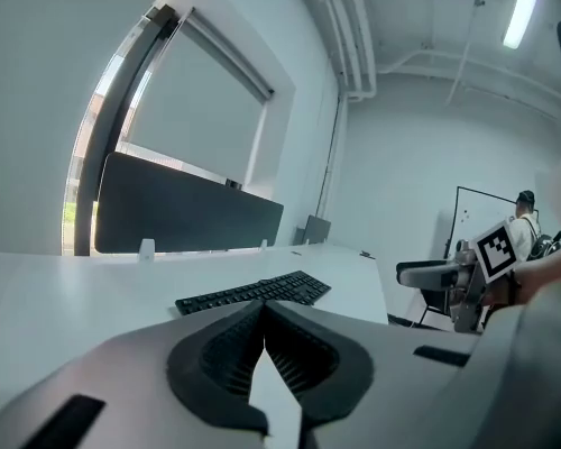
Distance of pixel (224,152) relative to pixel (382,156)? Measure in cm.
My estimate is 196.3 centimeters.

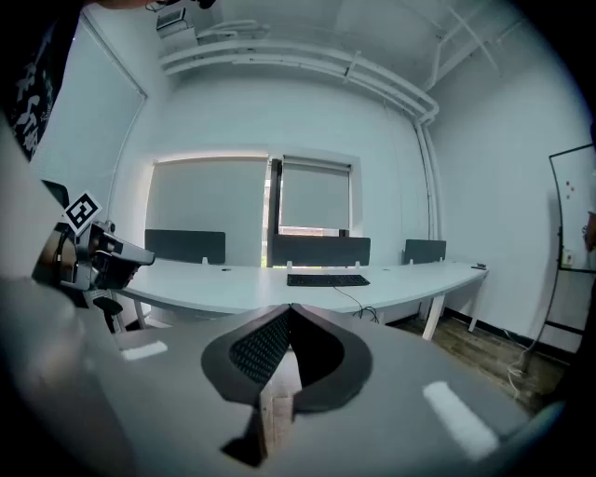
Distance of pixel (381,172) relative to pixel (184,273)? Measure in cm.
My estimate is 178.8 centimeters.

